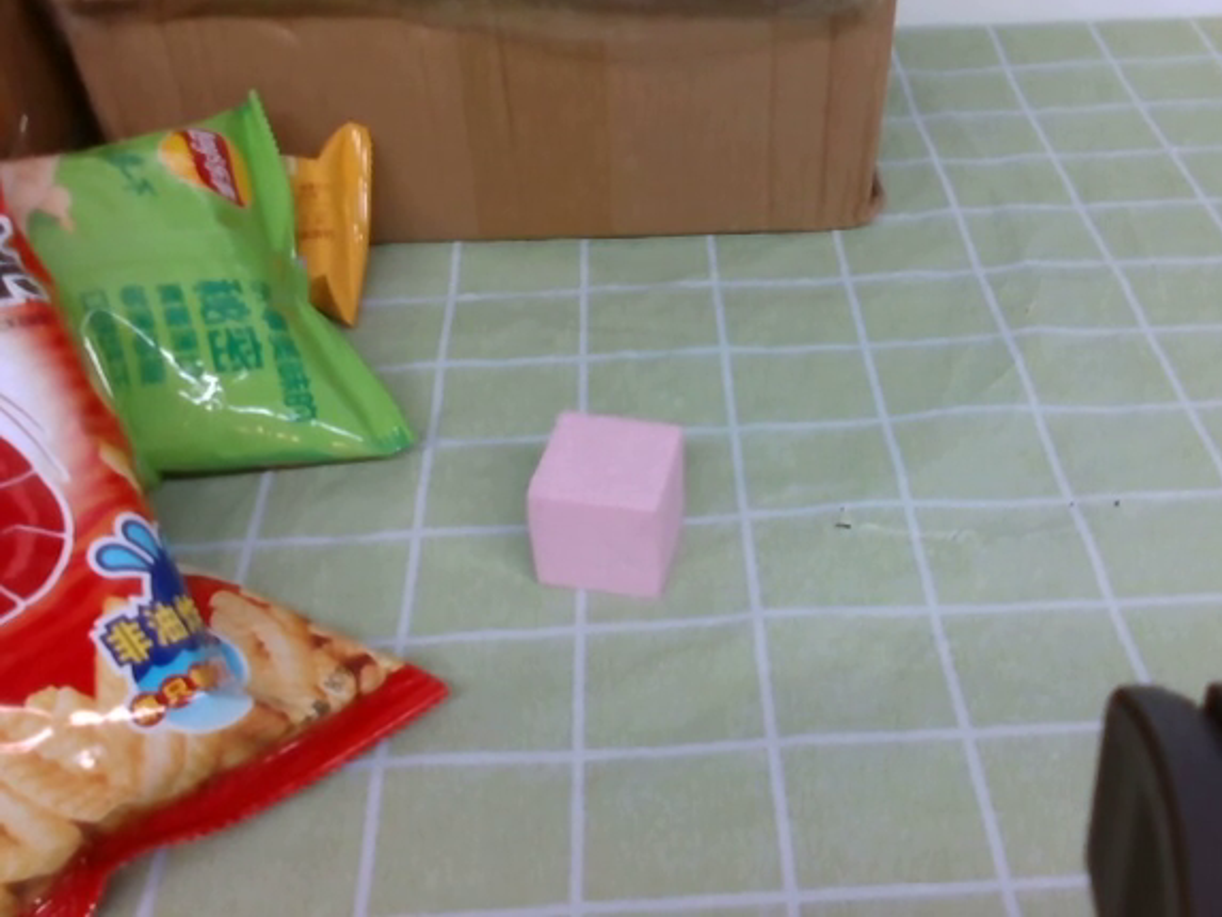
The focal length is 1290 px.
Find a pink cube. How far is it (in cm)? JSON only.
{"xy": [608, 504], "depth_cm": 34.7}
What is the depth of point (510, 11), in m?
0.435
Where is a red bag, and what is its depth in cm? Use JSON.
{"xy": [131, 683], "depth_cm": 28.1}
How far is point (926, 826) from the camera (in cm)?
31.6
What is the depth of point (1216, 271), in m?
0.501
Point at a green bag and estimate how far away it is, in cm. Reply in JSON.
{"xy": [203, 297], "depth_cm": 38.4}
